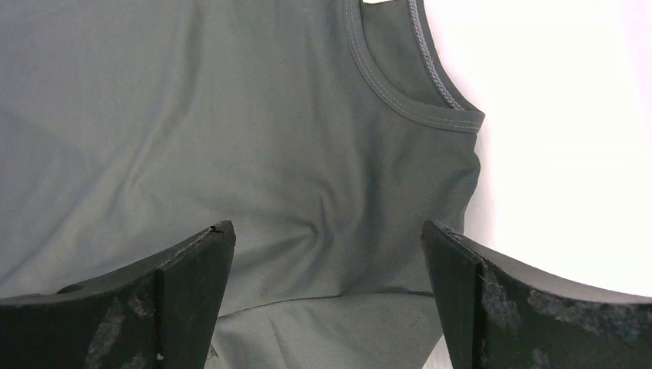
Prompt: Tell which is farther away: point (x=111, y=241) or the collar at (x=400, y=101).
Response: point (x=111, y=241)

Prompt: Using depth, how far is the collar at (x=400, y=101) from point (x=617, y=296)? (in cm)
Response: 17.7 cm

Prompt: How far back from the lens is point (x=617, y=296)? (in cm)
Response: 6.5 cm

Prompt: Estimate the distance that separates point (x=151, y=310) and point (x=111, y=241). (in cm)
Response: 23.9 cm

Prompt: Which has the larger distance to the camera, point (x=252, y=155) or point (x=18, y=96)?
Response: point (x=18, y=96)

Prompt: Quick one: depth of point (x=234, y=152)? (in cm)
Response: 25.2 cm

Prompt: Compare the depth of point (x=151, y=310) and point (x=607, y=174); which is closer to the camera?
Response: point (x=151, y=310)

